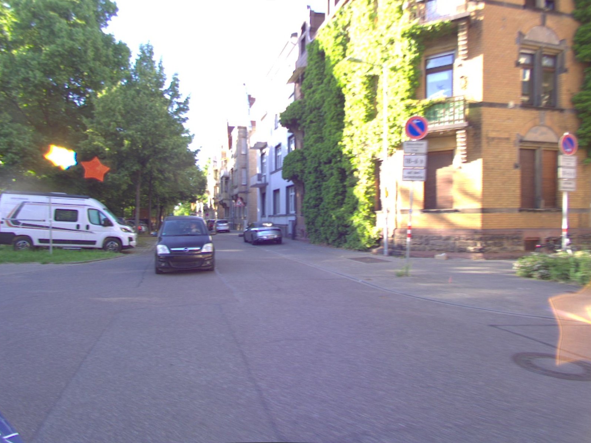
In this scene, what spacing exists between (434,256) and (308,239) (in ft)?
32.7

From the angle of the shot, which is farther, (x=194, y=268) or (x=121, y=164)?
(x=121, y=164)

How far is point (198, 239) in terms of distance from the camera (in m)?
9.77

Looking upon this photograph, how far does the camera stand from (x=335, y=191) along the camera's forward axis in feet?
60.3

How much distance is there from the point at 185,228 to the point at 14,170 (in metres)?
14.5

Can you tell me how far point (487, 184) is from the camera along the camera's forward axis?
12.8 m

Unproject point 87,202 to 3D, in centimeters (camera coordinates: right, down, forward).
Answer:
(-908, -79, 1559)

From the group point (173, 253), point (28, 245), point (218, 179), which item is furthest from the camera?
point (218, 179)

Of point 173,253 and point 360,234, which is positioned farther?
point 360,234

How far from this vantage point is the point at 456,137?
42.9 feet

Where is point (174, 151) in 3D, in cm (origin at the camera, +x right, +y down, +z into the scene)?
(-658, -370, 1972)

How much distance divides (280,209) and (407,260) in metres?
18.4

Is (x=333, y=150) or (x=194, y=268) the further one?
(x=333, y=150)

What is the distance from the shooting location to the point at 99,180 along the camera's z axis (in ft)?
80.3

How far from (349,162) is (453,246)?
5.97m

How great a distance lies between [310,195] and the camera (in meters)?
21.0

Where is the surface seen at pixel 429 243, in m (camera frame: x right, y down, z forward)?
(4.72, 0.76, 13.43)

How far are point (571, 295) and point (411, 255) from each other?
5617 millimetres

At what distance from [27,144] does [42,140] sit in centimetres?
290

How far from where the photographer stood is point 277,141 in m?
31.1

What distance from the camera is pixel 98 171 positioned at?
24367 millimetres

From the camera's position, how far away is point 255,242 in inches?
838

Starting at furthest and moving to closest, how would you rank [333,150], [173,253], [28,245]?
[333,150] > [28,245] > [173,253]
